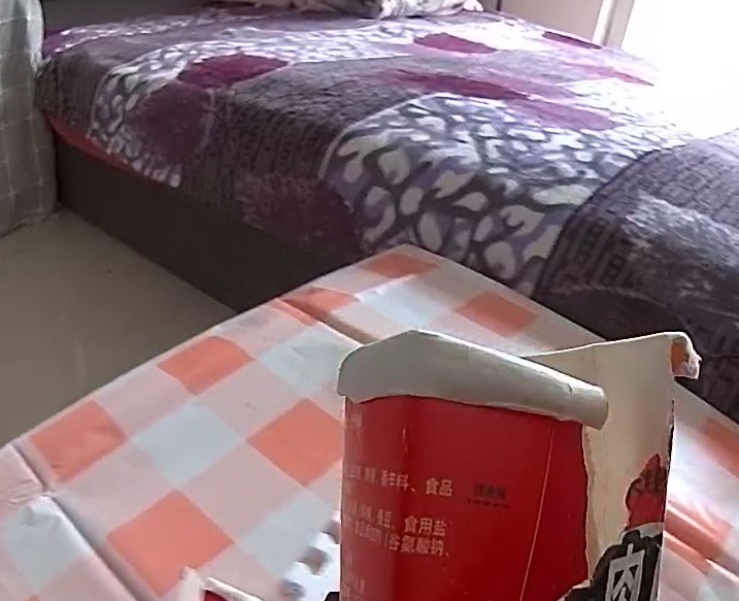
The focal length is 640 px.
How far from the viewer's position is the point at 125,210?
43.59 inches

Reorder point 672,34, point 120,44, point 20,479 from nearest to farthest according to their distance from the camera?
point 20,479 < point 120,44 < point 672,34

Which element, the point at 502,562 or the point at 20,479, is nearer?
the point at 502,562

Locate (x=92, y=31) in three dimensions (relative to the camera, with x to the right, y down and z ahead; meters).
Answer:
(-0.662, -0.657, 1.300)

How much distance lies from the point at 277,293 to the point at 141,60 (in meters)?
0.538

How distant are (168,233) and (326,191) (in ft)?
1.337

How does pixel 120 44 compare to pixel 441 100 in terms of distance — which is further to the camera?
pixel 120 44

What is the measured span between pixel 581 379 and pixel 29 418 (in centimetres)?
86.8

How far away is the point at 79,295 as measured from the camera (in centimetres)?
102.5

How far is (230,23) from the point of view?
4.662 ft

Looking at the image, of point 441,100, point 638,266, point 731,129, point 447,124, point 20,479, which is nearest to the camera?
point 20,479

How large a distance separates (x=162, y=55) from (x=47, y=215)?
1.551ft

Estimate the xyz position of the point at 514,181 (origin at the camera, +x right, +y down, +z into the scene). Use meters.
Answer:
(0.138, -0.121, 0.614)

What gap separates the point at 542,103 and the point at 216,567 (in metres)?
0.791

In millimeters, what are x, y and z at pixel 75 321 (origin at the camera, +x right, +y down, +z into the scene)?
(-483, 9, 967)

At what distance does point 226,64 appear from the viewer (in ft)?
3.161

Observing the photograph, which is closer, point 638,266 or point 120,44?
point 638,266

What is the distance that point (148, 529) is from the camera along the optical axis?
33.5 cm

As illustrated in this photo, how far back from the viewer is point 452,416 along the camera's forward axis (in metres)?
0.080

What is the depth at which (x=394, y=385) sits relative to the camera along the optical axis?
0.269 ft

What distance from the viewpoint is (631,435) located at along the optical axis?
85 millimetres

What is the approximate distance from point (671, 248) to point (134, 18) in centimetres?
152.1

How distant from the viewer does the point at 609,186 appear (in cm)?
60.0
